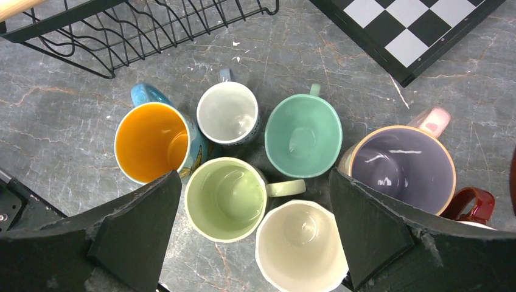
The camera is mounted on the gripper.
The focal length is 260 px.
Q1. If the camera faces along -z, as in OpenGL, which would have the larger z coordinate, the white cup @ (302, 263) or the green cup @ (303, 128)?
A1. the white cup

Q2. A laser rangefinder at the camera fires one pulse that strikes both the green cup @ (303, 128) and the white cup @ (302, 263). Does the reflection off the green cup @ (303, 128) come back earlier?
A2. no

